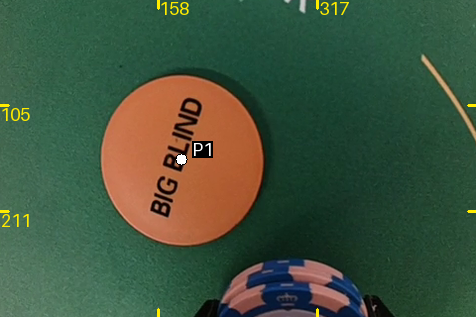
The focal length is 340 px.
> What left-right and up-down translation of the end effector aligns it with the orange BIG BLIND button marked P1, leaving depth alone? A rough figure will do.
The offset is 31 millimeters left and 42 millimeters up.
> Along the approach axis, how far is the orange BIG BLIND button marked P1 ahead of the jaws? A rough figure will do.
21 millimeters along the approach axis.
